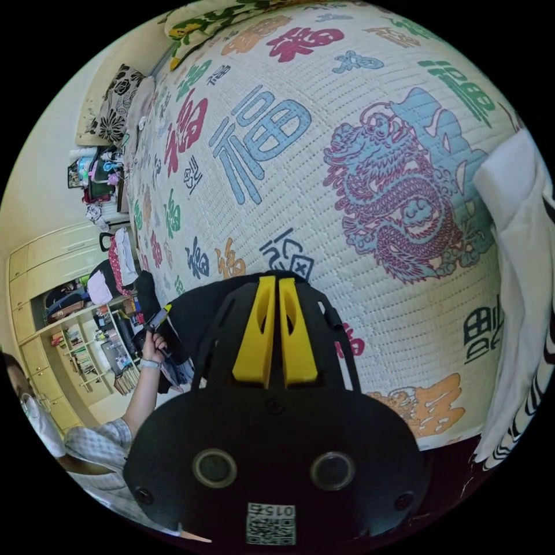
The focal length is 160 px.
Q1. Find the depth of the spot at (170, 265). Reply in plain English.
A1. From the viewpoint of this photo, the spot at (170, 265) is 45.3 cm away.

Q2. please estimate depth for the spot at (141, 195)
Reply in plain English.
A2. The spot at (141, 195) is at a depth of 55.9 cm.

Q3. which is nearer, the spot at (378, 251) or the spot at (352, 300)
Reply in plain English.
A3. Checking the spot at (378, 251) against the spot at (352, 300), the one with less depth is the spot at (378, 251).

